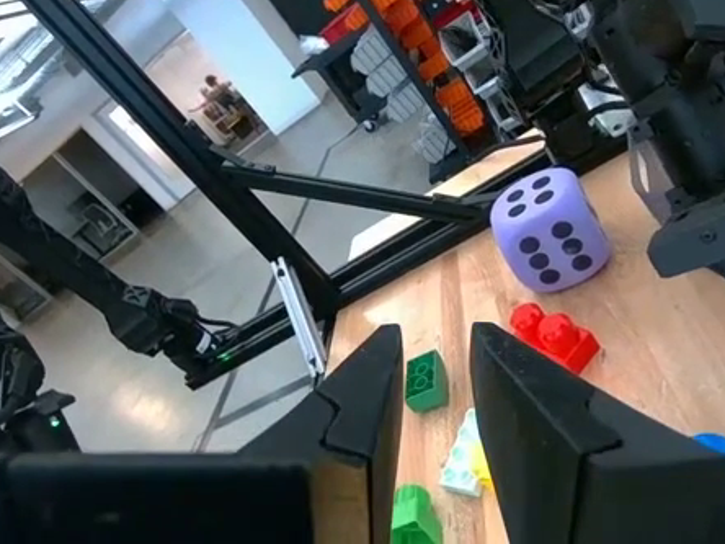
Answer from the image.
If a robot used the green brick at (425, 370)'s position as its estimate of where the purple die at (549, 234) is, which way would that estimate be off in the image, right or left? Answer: Left
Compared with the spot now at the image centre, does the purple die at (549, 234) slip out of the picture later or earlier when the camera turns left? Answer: Earlier
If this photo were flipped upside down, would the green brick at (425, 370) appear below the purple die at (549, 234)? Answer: No
